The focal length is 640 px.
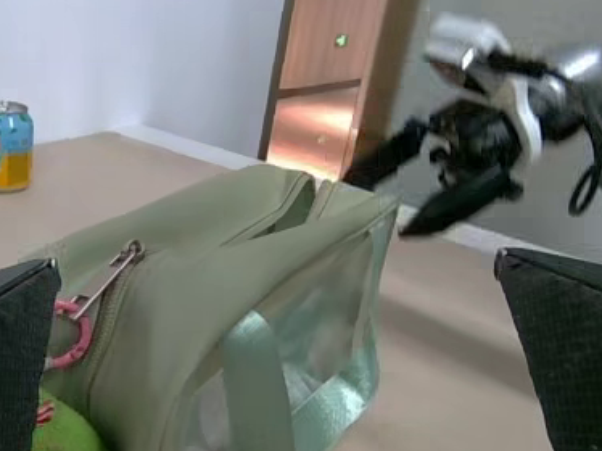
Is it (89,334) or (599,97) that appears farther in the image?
(599,97)

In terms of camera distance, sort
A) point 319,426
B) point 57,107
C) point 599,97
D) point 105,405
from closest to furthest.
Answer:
point 105,405
point 319,426
point 599,97
point 57,107

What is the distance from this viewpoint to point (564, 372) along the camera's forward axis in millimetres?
86

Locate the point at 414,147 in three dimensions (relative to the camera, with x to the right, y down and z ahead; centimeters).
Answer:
(7.2, -5.1, 42.0)

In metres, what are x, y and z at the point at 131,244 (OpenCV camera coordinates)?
(-0.059, 0.006, 0.216)

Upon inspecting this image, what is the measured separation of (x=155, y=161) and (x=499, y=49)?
542mm

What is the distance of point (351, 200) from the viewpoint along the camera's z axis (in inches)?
12.53

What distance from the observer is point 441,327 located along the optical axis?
0.519 meters

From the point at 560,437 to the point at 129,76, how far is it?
2.932ft

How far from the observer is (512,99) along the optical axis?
36.7 cm

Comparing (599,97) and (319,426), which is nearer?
(319,426)

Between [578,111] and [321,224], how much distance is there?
225 mm

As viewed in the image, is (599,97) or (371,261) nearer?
(371,261)

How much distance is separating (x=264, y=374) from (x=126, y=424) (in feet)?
0.179

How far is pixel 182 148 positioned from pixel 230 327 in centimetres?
71.9

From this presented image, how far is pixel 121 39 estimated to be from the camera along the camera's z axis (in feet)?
2.840

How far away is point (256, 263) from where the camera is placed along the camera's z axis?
0.224 metres

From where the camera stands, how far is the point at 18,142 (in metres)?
0.604

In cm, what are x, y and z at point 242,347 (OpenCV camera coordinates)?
(-1.9, 4.0, 20.8)

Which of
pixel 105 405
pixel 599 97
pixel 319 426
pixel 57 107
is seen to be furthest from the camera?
pixel 57 107

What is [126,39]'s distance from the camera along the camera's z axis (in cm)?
87.5

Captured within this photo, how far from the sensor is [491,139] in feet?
1.216
